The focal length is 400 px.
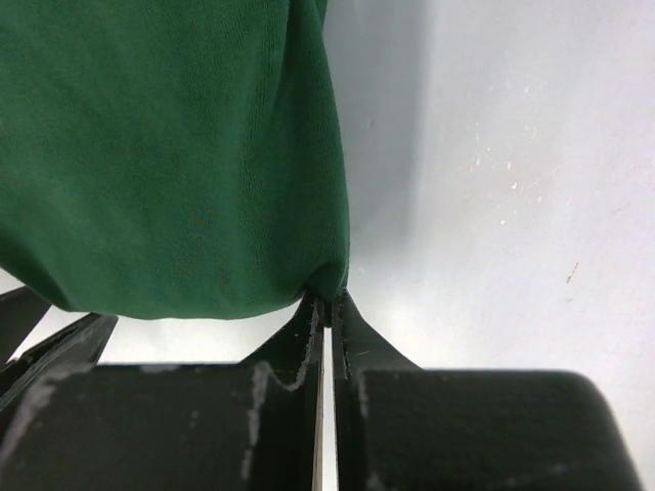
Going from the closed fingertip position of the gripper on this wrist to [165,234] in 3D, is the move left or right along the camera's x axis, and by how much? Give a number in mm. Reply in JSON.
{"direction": "left", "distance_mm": 57}

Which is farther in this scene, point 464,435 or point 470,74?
point 470,74

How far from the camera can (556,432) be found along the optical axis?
0.102ft

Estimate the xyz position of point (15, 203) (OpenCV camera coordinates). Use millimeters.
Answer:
(-110, -16, 137)

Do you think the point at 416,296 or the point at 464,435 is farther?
the point at 416,296

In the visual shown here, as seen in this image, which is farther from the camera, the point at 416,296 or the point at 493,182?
the point at 416,296

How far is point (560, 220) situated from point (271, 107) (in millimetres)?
101

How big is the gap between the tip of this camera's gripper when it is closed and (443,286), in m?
0.046

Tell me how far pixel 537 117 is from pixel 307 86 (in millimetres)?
69

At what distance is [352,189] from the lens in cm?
14.5

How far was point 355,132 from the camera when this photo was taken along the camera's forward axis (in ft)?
0.439

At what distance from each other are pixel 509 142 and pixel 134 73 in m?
0.114

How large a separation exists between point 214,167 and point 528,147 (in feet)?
0.321

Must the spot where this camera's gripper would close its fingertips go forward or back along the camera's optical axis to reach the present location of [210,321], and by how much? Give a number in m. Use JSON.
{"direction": "forward", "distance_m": 0.045}

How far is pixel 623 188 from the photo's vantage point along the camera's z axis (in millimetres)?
125

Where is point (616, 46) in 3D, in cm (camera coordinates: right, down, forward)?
(7.5, -5.4, 10.5)

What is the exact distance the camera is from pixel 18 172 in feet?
0.425

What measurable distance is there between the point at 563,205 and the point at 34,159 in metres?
0.173

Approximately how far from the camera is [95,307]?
0.167 metres

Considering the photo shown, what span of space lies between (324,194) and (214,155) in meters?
0.036

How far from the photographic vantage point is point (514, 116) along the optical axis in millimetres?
120

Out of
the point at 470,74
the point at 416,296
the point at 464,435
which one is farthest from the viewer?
the point at 416,296

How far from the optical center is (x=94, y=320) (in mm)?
182

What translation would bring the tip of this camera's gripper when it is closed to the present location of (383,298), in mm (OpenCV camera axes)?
(22, 4, 17)

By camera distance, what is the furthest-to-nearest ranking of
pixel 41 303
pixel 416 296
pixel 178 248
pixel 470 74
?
1. pixel 41 303
2. pixel 416 296
3. pixel 178 248
4. pixel 470 74

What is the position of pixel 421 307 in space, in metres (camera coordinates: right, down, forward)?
(0.037, 0.024, 0.165)

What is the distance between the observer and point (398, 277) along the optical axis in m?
0.160
